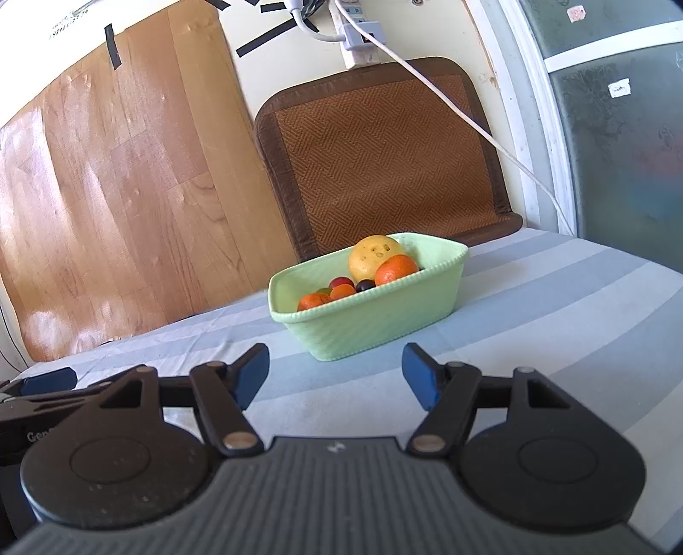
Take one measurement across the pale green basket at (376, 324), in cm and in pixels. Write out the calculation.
Real size ~ 14.8 cm
Opposite edges: (282, 324), (465, 261)
Apparent size = sqrt((465 - 282)**2 + (324 - 261)**2) = 194 px
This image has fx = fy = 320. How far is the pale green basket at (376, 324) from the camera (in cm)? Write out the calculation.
Depth = focal length * real size / apparent size = 320 * 14.8 / 194 = 24.4 cm
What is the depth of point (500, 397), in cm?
8.0
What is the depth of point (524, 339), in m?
0.194
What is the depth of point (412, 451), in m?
0.054
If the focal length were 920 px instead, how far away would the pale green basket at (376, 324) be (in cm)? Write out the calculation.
Depth = focal length * real size / apparent size = 920 * 14.8 / 194 = 70.2 cm
